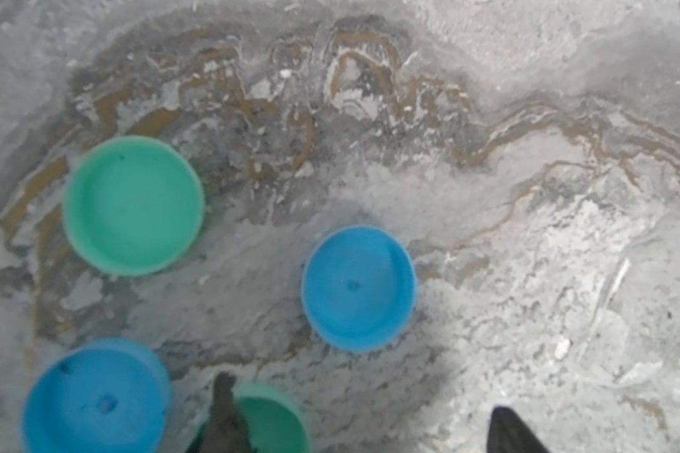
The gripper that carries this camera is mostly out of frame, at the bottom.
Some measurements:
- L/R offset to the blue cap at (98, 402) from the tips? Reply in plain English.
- The off-center distance of the blue cap at (98, 402) from the gripper centerline is 5.5 centimeters to the left.
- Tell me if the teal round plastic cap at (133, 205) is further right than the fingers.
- no
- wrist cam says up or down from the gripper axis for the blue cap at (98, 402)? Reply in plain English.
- In the gripper's camera frame, the direction toward the blue cap at (98, 402) is up.
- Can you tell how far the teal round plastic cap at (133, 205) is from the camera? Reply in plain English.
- The z-distance from the camera to the teal round plastic cap at (133, 205) is 9.4 centimeters.
